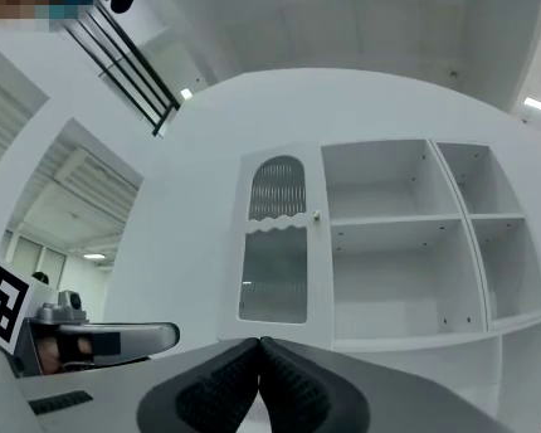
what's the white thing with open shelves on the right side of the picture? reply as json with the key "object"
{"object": "cabinet"}

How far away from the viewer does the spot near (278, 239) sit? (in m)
0.53

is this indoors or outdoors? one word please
indoors

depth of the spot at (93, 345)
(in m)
0.09

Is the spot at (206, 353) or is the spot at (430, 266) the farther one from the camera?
spot at (430, 266)

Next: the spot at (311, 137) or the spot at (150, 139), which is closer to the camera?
spot at (311, 137)

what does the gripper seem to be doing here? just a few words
opening or closing a cabinet

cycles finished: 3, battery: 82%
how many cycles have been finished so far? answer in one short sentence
3 cycles have been finished so far.

